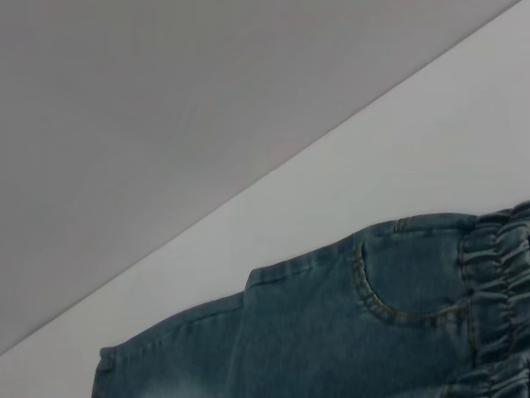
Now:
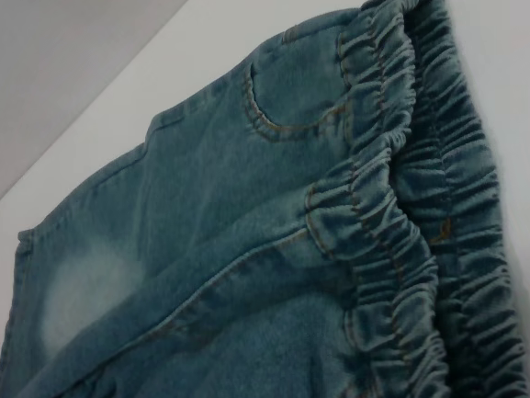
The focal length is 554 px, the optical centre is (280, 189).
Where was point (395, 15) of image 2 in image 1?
[522, 241]
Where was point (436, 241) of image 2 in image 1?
out of view
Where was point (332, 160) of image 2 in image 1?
[455, 358]
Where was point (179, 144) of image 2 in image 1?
[282, 304]
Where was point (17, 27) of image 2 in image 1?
[133, 175]
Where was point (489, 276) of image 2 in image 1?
out of view
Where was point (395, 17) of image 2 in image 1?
[522, 243]
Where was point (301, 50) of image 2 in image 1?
[416, 243]
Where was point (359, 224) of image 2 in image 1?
out of view
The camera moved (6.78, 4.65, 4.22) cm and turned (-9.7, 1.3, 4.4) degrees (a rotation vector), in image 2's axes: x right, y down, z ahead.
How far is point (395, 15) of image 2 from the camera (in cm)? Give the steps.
In image 1: (522, 241)
Lens distortion: small
Without the rotation = (522, 241) rotated by (9.7, -1.3, -4.4) degrees = (507, 129)
Disparity in y = 129 - 15 = 114 px
Pixels from centre = 129 - 189 = -60 px
Depth = (focal length * move down - pixels from centre * move ahead) / disparity = (554 * 4.65 - (-60) * 4.22) / 114 = (2576.1 - (-253.2)) / 114 = 2829.3 / 114 = 24.8 cm
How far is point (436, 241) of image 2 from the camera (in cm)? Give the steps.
In image 1: out of view, so can't triangulate
Depth: about 22.9 cm
